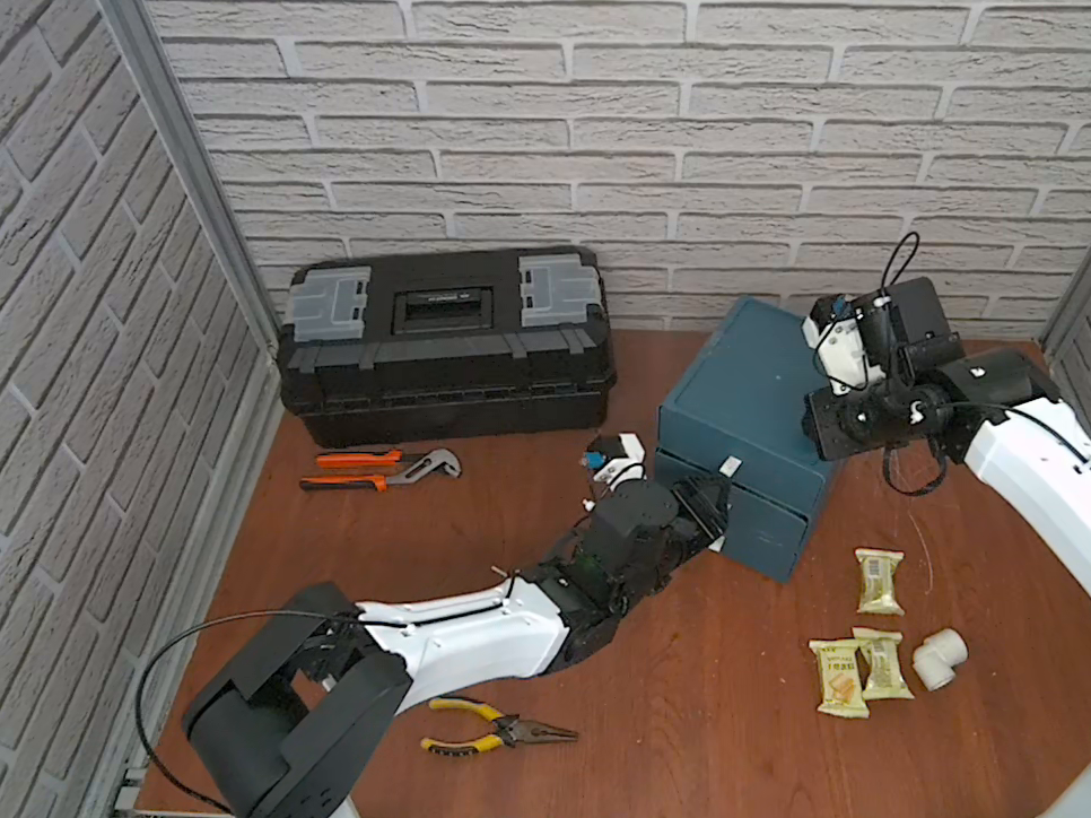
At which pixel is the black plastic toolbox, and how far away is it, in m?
(476, 344), 0.988 m
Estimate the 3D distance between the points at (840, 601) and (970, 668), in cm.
15.4
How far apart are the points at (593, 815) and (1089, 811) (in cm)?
45.0
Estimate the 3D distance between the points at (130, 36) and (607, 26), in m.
0.52
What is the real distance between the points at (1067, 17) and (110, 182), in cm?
105.5
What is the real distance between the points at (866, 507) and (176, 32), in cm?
98.9
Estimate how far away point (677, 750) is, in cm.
85.8
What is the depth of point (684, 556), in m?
0.79
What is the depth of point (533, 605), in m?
0.63
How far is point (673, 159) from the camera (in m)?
1.05
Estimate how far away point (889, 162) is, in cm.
104.1
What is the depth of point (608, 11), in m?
0.90
